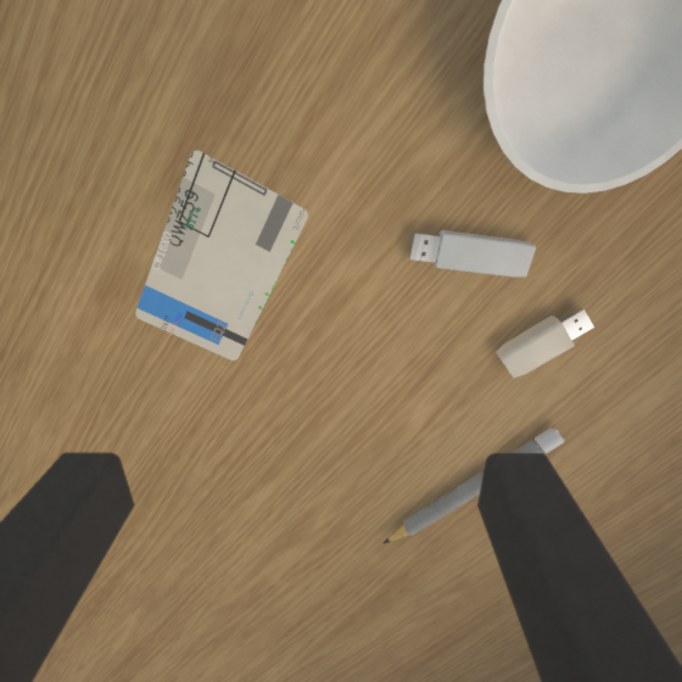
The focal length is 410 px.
Question: Vertical misalignment, gripper frame, to the card: how much and which way in centimetres?
Answer: 2.4 cm up

Question: Which direction, up or down in its own view, must the hand go to point right at the plug?
Answer: up

Question: The bowl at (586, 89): left or right of the hand?
Answer: right

Question: left/right distance from the fingertips to the pen
[centimetres]
Answer: 8.3 cm to the right

